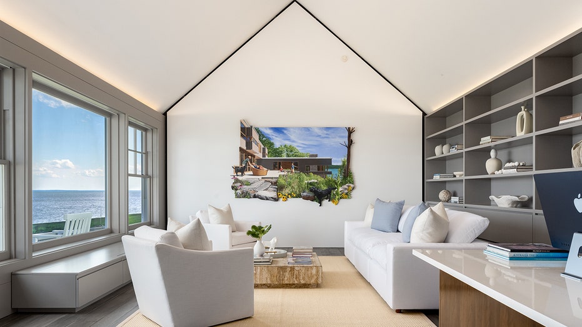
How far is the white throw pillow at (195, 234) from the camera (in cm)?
307.4
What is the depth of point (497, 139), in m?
4.836
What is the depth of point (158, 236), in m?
2.989
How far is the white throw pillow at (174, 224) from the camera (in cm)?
337.1
